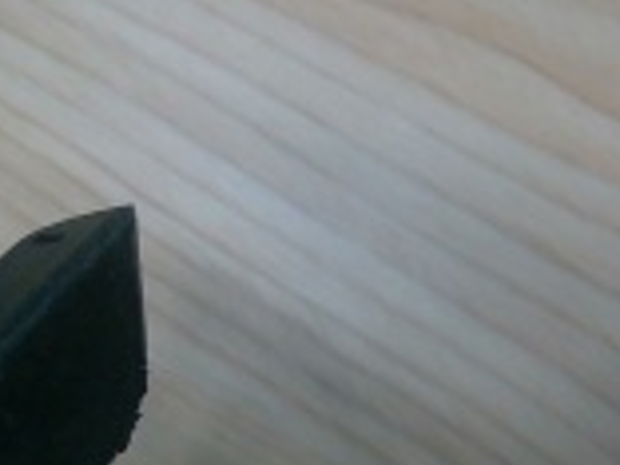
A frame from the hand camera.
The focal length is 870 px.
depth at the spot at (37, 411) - 75mm
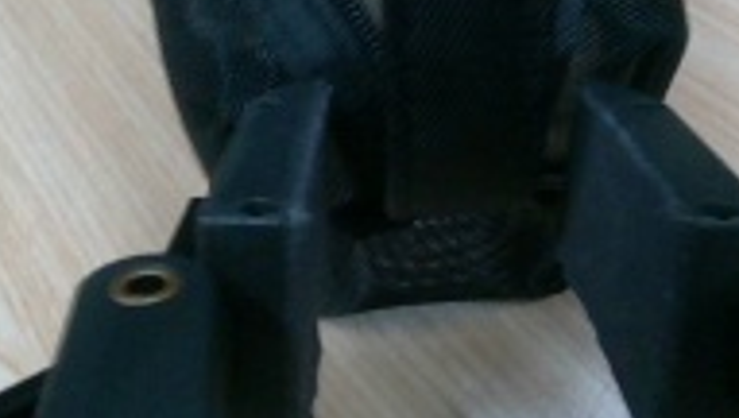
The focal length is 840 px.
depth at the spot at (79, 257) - 162mm
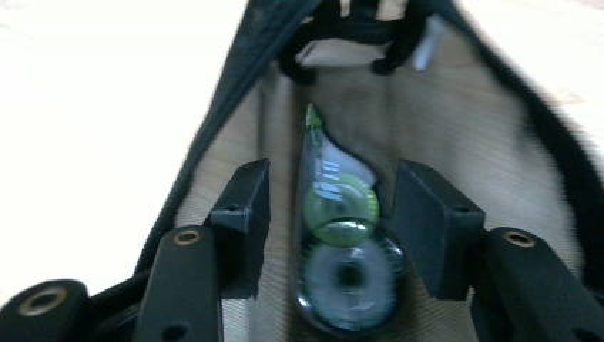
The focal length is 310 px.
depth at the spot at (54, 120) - 175mm
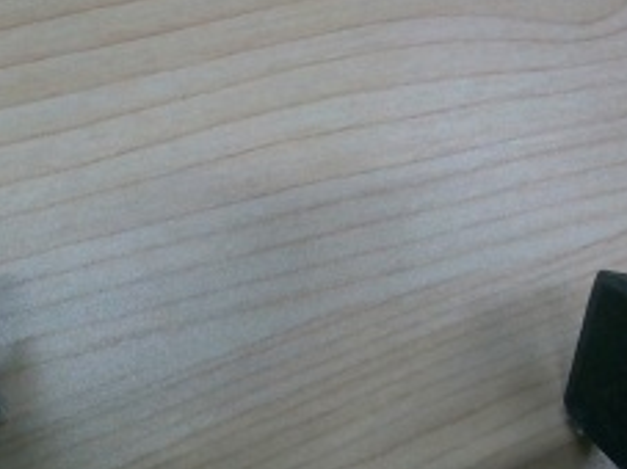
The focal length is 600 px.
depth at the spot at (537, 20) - 141mm
